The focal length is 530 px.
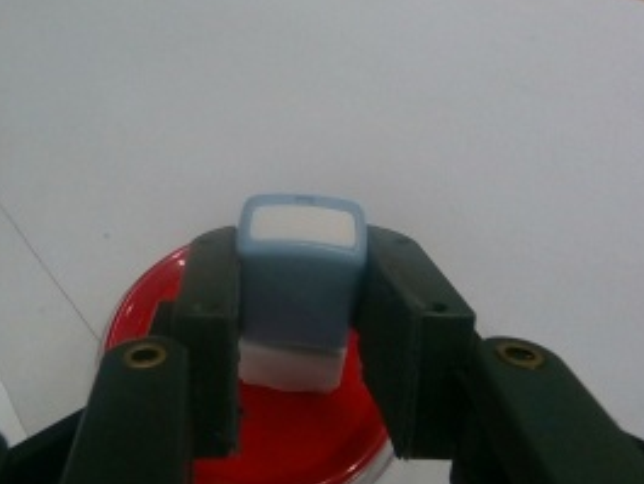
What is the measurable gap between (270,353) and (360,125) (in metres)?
0.130

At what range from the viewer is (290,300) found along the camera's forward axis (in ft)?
0.309

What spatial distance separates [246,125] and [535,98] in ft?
0.389

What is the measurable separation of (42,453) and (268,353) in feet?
0.160

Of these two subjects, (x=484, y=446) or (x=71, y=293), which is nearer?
(x=484, y=446)

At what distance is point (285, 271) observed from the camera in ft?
0.298

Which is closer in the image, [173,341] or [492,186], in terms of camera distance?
[173,341]

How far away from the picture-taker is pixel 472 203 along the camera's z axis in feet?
0.618

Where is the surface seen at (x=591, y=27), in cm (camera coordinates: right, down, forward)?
(12.4, -10.0, 26.4)

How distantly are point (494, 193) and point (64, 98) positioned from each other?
0.175 meters

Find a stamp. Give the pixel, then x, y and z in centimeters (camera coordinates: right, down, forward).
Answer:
(297, 300), at (-0.5, 1.0, 9.4)

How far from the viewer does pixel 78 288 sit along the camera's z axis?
0.507ft

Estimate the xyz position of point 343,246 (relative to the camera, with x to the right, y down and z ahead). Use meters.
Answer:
(0.003, 0.001, 0.090)

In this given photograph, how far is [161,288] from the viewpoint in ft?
0.457

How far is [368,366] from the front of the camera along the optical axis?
0.092 metres

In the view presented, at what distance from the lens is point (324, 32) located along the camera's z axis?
0.252m

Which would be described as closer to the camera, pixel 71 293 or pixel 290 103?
pixel 71 293

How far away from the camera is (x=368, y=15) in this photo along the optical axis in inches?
10.34
